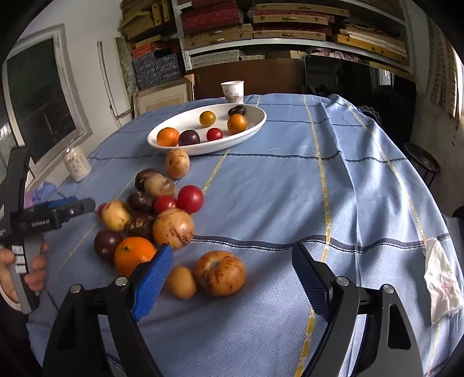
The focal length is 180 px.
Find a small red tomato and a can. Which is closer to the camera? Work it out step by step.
Small red tomato: pixel (190, 199), depth ~ 19.9 cm
Can: pixel (83, 168), depth ~ 33.6 cm
Depths: 19.9 < 33.6
Closer: small red tomato
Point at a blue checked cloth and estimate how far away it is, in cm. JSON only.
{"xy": [319, 172], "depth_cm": 23.6}
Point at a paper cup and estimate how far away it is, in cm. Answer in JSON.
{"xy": [232, 89], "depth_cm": 47.3}
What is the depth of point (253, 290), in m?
0.131
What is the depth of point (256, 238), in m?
0.174
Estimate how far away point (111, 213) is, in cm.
18.7
